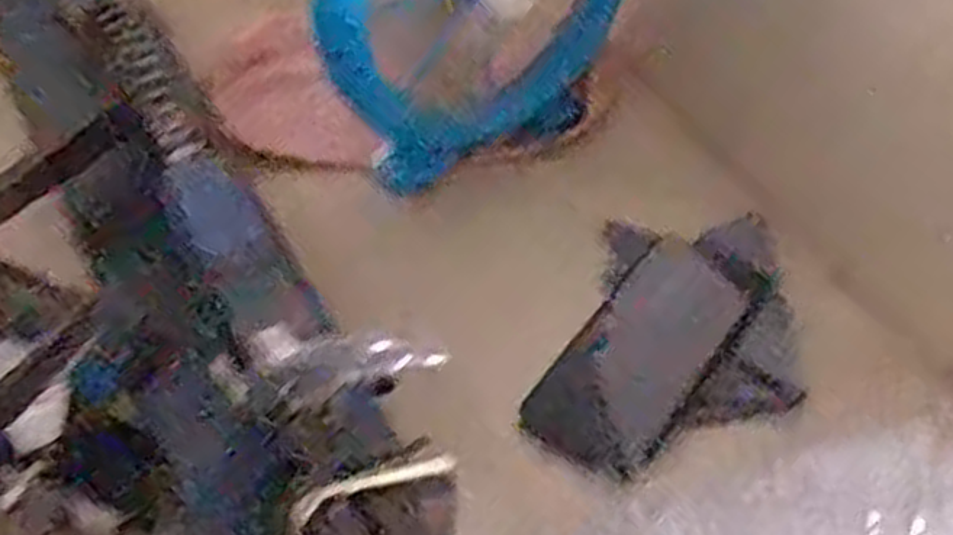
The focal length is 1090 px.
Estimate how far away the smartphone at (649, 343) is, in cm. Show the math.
Opposite edges: (715, 266), (562, 457)
Physical size parallel to the image plane: about 14.0 cm
Size in the image = sqrt((715 - 562)^2 + (457 - 266)^2) = 245 px
Depth = focal length * physical size / size in the image = 1090 * 14.0 / 245 = 62.3 cm
